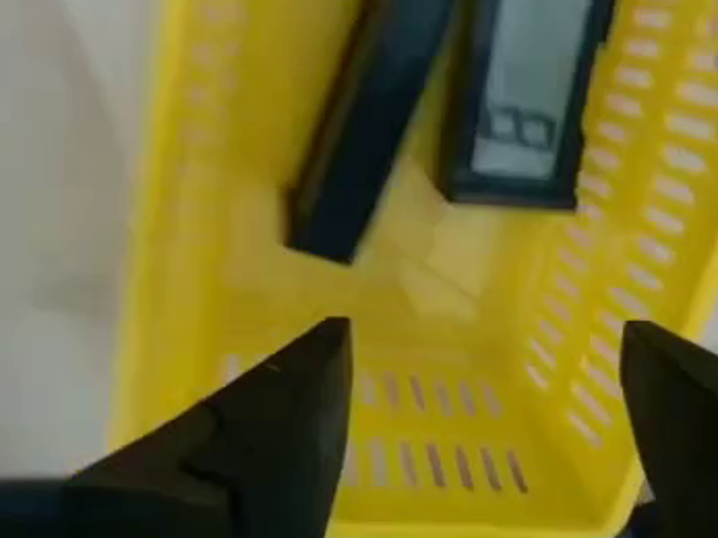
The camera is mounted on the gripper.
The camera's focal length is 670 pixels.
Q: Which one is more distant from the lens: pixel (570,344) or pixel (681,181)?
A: pixel (570,344)
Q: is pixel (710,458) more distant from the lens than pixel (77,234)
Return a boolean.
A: False
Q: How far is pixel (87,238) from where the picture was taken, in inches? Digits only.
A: 7
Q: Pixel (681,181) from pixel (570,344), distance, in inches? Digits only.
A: 2
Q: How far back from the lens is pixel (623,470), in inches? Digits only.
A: 6
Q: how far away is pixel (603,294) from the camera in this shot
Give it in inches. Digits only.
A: 6
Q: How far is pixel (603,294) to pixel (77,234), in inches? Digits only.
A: 5
